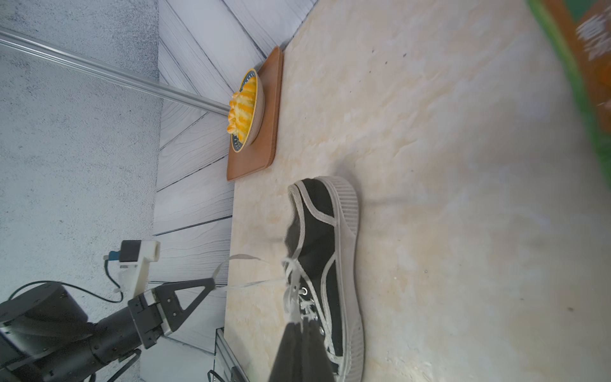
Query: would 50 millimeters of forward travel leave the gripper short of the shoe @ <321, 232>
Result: yep
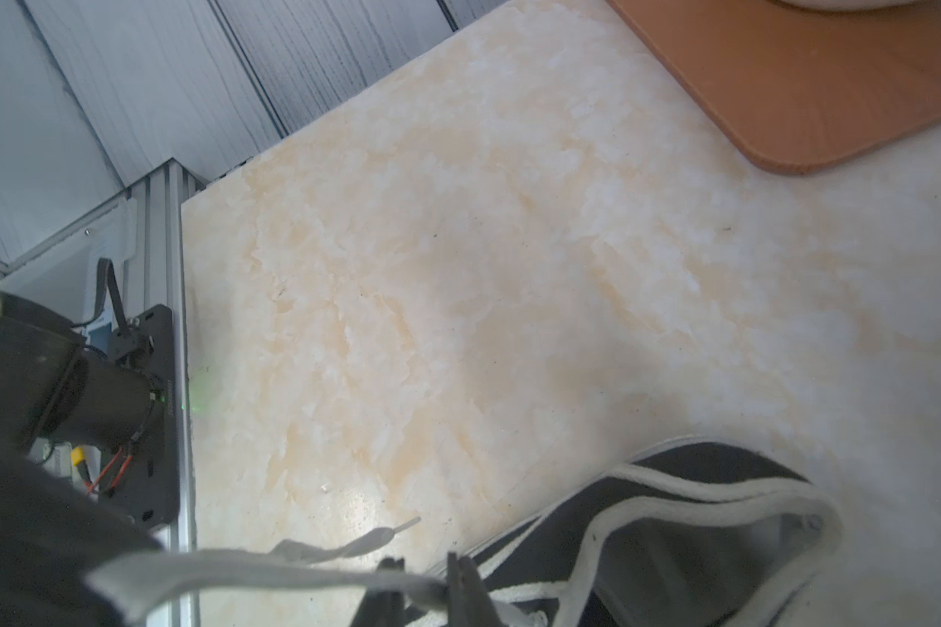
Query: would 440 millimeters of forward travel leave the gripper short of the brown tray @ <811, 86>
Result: nope
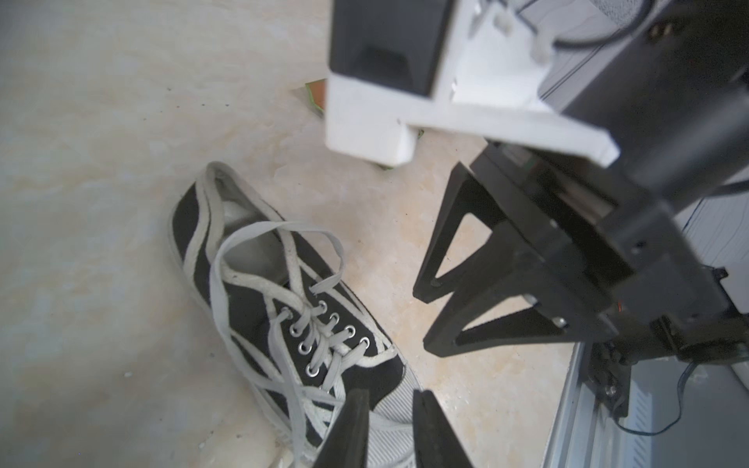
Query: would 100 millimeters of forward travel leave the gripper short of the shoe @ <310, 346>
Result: nope
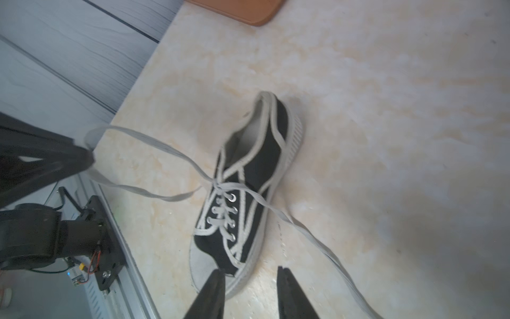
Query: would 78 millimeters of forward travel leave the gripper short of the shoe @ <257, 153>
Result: yep
